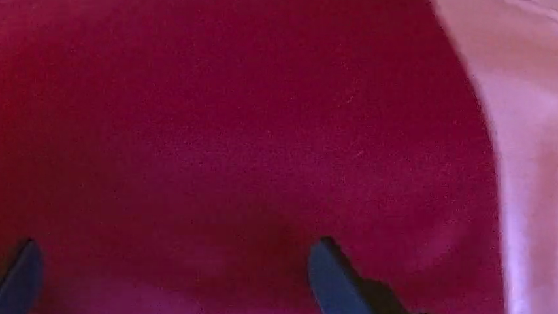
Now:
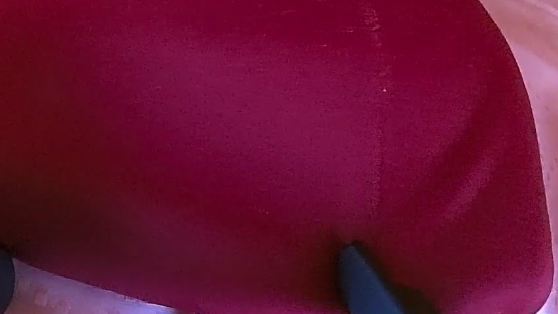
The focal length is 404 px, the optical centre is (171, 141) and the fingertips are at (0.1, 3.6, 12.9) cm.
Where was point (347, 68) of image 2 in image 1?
[325, 148]
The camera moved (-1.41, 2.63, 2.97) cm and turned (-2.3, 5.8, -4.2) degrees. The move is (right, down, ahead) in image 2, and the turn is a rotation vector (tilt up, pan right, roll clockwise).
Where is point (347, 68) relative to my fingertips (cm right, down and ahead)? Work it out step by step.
In image 1: (325, 148)
Lens distortion: too large to triangulate
Depth ≈ 14.0 cm
Right of the camera ≈ 6.6 cm
Down from the camera ≈ -2.7 cm
From the fingertips = (right, down, depth) − fingertips = (6.6, -2.7, 14.0) − (0.1, 3.6, 12.9) = (6.5, -6.3, 1.1) cm
If I closed now, would that point be between the fingertips? no
